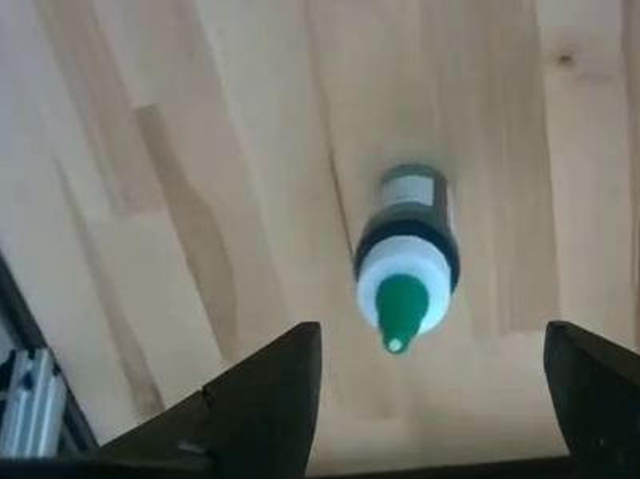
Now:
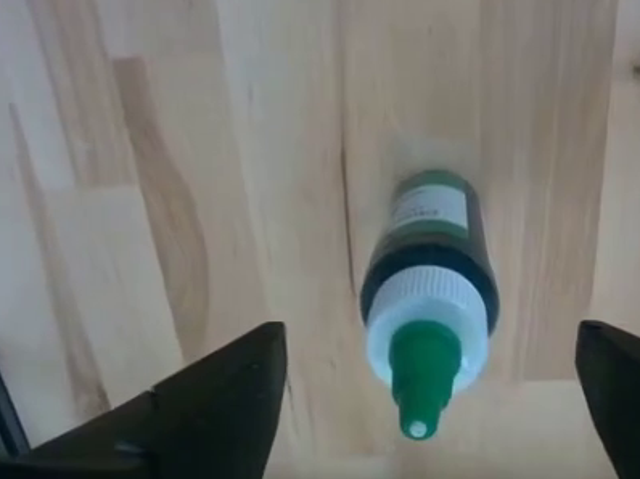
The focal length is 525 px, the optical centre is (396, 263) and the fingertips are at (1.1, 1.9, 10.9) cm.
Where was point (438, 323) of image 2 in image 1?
[409, 275]
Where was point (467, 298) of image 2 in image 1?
[432, 257]
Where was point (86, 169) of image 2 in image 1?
[121, 202]
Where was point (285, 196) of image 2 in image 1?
[289, 203]
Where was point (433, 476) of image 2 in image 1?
[445, 428]
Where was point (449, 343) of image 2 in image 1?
[418, 288]
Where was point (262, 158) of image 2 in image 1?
[266, 173]
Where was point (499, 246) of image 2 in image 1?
[471, 220]
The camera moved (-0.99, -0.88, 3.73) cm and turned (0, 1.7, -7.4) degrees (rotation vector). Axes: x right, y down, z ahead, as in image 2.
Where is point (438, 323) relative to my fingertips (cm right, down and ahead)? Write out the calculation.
Same point in image 1: (409, 275)
Lens distortion: small
With the camera's turn undone = (409, 275) rotated by (0, -1.7, 7.4) degrees = (392, 276)
Shift in y = 276 − 323 = -47 px
Pixels from centre = 276 − 263 = 13 px
Depth = (focal length × move down − pixels from centre × move ahead) / shift = (525 × (-0.88) − 13 × 3.73) / (-47) = (-462 − 48.49) / (-47) = -510.49 / (-47) = 10.9 cm
Right of the camera = (x − centre x) × depth / focal length = (438 − 396) × 10.9 / 525 = 0.9 cm
Down from the camera = (y − centre y) × depth / focal length = (323 − 263) × 10.9 / 525 = 1.2 cm
From the fingertips = (right, down, depth) − fingertips = (0.9, 1.2, 10.9) − (1.1, 1.9, 10.9) = (-0.2, -0.7, 0.0) cm
Would closing now pinch that exact spot? yes
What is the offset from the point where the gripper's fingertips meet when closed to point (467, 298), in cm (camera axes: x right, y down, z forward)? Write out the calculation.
Same point in image 1: (432, 257)
Lens distortion: small
With the camera's turn undone = (432, 257) rotated by (0, -1.7, 7.4) degrees = (417, 261)
Shift in x = 417 − 467 = -50 px
Pixels from centre = 417 − 396 = 21 px
Depth = (focal length × move right − pixels from centre × move ahead) / shift = (525 × (-0.99) − 21 × 3.73) / (-50) = (-519.75 − 78.33) / (-50) = -598.08 / (-50) = 12.0 cm
Right of the camera = (x − centre x) × depth / focal length = (467 − 396) × 12.0 / 525 = 1.6 cm
Down from the camera = (y − centre y) × depth / focal length = (298 − 263) × 12.0 / 525 = 0.8 cm
From the fingertips = (right, down, depth) − fingertips = (1.6, 0.8, 12.0) − (1.1, 1.9, 10.9) = (0.5, -1.1, 1.1) cm
Would closing now pinch that exact spot? maybe
